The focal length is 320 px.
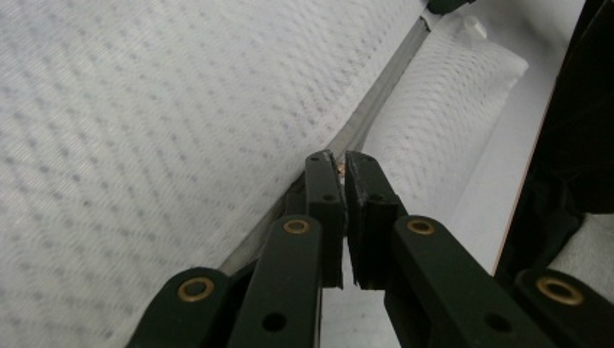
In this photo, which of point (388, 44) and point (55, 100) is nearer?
point (55, 100)

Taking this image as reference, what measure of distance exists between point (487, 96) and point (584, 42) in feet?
0.61

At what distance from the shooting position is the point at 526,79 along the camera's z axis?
0.25m

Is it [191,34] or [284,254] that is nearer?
[284,254]

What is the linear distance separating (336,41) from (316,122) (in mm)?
46

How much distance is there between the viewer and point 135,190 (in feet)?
0.34

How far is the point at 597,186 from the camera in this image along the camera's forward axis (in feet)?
0.91

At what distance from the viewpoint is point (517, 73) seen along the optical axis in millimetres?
191

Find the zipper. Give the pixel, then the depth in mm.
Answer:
(377, 109), 164 mm

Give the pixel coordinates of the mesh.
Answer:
(145, 145)

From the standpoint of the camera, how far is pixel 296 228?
0.242 feet

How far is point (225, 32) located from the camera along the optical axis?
12.7cm

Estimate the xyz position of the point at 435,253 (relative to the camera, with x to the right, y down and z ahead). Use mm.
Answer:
(26, 16, 63)

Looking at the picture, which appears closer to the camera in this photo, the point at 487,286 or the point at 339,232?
the point at 487,286

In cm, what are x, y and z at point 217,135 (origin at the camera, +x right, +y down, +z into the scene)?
(-3.4, -1.5, 11.9)

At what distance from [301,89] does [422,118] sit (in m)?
0.06

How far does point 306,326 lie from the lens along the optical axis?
0.05m

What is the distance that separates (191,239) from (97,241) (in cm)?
2.8

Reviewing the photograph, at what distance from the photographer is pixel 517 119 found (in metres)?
0.23
